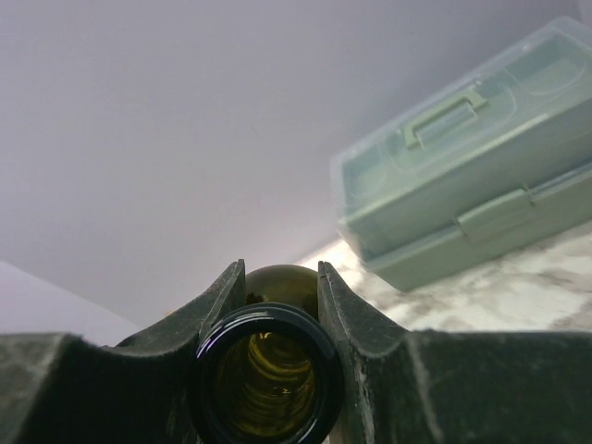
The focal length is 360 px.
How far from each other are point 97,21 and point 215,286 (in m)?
0.600

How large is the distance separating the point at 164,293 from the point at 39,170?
0.416m

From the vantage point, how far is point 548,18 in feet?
1.888

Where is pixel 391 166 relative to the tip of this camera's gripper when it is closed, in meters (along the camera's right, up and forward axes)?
(0.145, 0.107, 0.392)

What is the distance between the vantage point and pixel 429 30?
1.908ft

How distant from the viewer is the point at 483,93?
0.503m

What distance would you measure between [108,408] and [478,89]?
59.2cm

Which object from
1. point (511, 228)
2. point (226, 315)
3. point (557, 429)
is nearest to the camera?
point (557, 429)

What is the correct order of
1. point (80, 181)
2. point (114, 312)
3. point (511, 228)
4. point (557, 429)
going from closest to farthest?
point (557, 429) → point (511, 228) → point (80, 181) → point (114, 312)

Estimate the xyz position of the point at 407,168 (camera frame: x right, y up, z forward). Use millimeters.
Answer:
(154, 79, 514)

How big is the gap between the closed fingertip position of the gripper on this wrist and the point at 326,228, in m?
0.696

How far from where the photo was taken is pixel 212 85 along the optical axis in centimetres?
61.6

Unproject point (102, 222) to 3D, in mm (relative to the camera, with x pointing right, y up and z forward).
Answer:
(-431, 5, 789)

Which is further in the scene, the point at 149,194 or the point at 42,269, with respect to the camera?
the point at 42,269

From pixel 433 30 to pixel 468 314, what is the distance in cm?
45.4

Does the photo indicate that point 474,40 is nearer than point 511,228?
No

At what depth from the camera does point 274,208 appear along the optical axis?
79.8 centimetres

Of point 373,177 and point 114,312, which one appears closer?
point 373,177

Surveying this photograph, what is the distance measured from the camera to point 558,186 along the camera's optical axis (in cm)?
45.7

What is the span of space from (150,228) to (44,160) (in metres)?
0.237

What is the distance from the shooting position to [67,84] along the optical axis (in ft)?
1.948

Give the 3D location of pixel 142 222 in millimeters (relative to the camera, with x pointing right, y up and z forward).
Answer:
(-344, 5, 798)

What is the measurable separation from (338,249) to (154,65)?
0.519 meters

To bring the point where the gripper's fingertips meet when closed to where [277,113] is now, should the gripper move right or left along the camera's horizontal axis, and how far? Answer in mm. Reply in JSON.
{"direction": "left", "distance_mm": 34}

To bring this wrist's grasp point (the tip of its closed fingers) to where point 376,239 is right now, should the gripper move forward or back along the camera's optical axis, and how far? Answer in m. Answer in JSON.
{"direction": "forward", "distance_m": 0.406}

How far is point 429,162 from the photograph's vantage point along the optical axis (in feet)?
1.619

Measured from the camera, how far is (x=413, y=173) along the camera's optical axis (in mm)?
503
